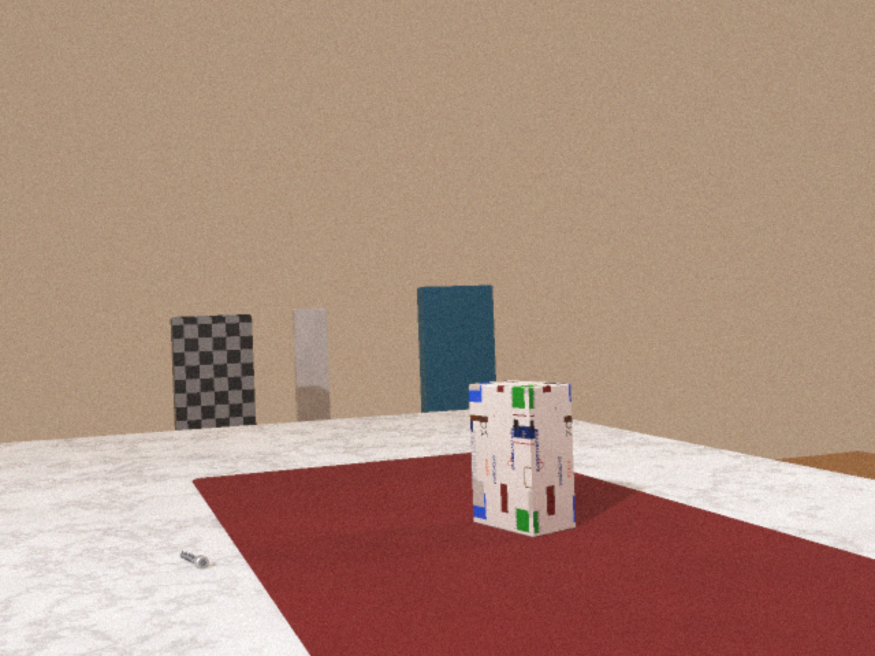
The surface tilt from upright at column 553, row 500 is 0°.
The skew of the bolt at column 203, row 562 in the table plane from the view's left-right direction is 51°.
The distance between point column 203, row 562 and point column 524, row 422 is 211 mm.
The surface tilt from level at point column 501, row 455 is 90°.
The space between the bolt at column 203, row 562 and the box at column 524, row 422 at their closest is 181 mm.
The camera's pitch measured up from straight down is 89°.
